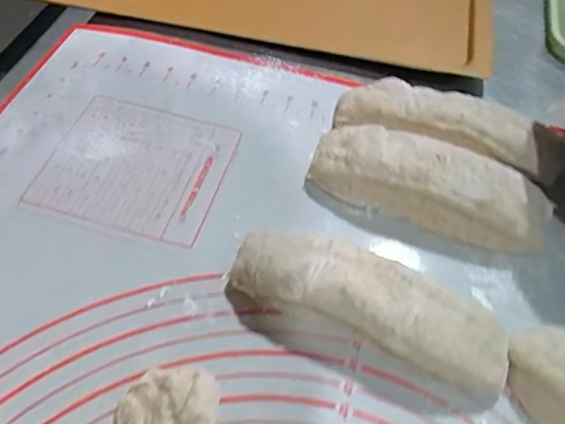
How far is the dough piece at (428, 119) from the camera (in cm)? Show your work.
Opposite edges: (339, 97), (537, 146)
Real size ≈ 14.6 cm
Size in the image = sqrt((537 - 339)^2 + (146 - 97)^2) = 204 px
Focal length ≈ 540 px
Depth = focal length * real size / size in the image = 540 * 14.6 / 204 = 38.6 cm
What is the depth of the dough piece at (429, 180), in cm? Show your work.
Opposite edges: (316, 146), (543, 222)
Real size ≈ 15.9 cm
Size in the image = sqrt((543 - 316)^2 + (222 - 146)^2) = 239 px
Depth = focal length * real size / size in the image = 540 * 15.9 / 239 = 35.9 cm
